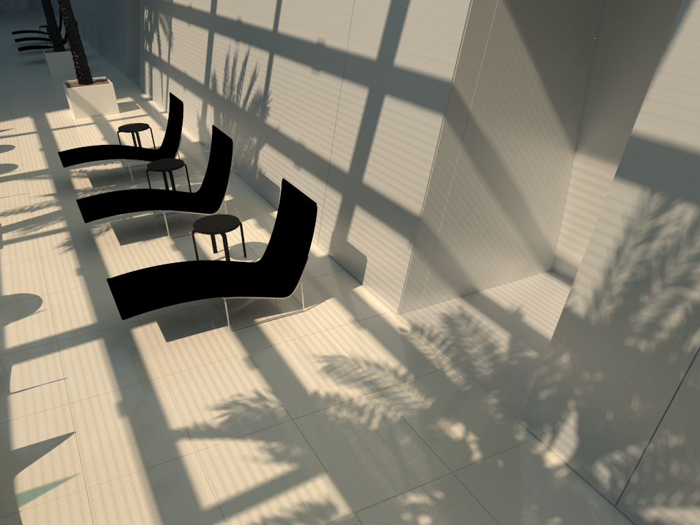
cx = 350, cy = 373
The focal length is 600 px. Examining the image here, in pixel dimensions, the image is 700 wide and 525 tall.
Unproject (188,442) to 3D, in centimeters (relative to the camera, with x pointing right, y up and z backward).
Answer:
(-130, -56, -478)

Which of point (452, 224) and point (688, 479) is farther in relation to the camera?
point (452, 224)

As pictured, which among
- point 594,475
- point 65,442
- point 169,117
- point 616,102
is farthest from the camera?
point 169,117

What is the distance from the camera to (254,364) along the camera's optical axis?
565cm

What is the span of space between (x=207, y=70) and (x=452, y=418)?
9.23 metres

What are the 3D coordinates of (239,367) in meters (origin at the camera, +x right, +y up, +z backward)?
(-1.04, 0.06, -5.61)

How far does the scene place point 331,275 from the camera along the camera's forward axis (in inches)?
279

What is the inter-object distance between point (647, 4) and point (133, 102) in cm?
1325

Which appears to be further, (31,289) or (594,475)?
(31,289)

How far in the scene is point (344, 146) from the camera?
690 centimetres

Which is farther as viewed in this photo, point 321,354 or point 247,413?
point 321,354

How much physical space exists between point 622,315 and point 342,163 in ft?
13.6

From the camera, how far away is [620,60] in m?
5.48

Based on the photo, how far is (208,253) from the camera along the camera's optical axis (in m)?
7.65

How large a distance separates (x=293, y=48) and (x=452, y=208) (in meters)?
3.69

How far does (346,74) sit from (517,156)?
7.33ft

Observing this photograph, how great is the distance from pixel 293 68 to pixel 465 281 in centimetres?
388

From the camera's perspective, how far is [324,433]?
4830 mm

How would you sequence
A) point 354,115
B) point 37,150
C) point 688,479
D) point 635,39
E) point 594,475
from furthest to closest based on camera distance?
point 37,150 → point 354,115 → point 635,39 → point 594,475 → point 688,479

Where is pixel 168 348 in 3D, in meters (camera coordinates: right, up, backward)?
(-1.80, 0.25, -5.90)

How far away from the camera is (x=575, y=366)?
4319 millimetres

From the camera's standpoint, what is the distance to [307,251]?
19.8 feet

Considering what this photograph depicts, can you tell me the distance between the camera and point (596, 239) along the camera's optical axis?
405cm
